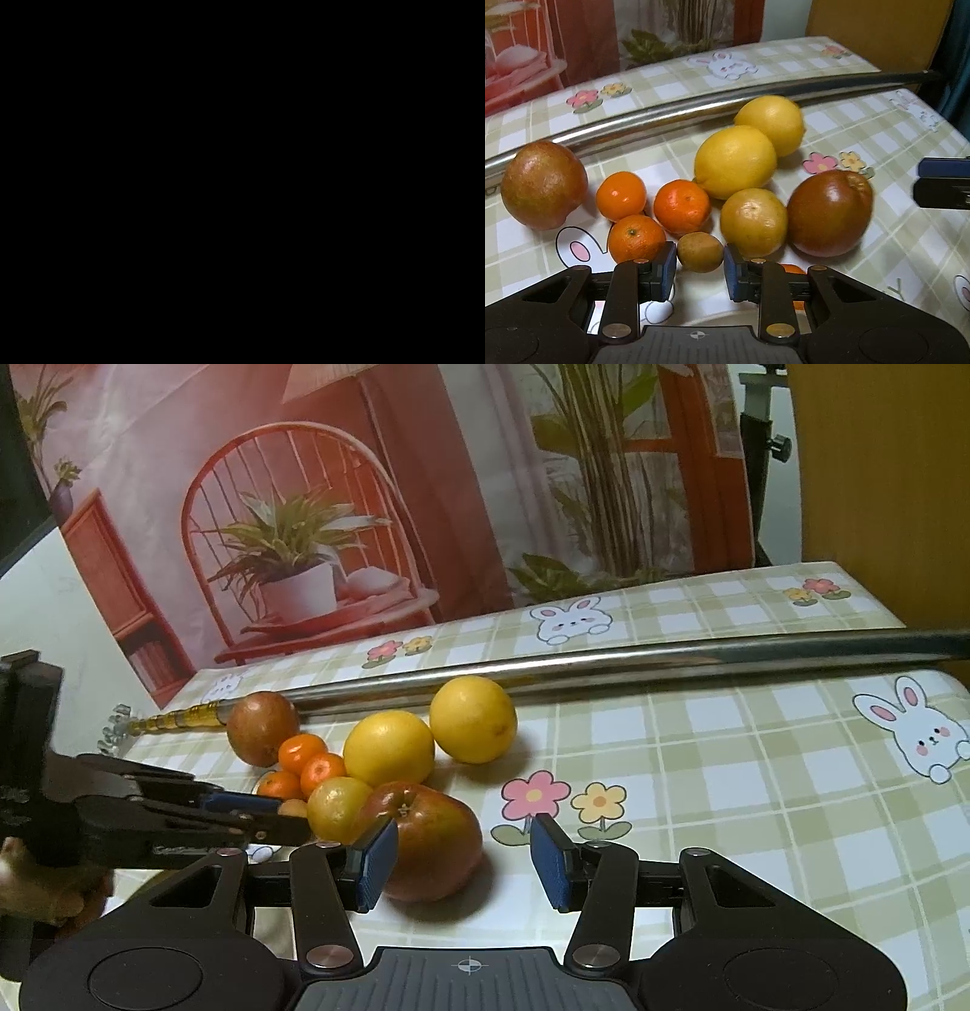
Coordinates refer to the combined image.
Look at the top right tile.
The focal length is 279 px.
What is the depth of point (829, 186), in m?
0.165
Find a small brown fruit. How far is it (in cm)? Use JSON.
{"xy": [700, 252], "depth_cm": 15.3}
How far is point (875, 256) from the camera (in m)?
0.190
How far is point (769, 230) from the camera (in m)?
0.163
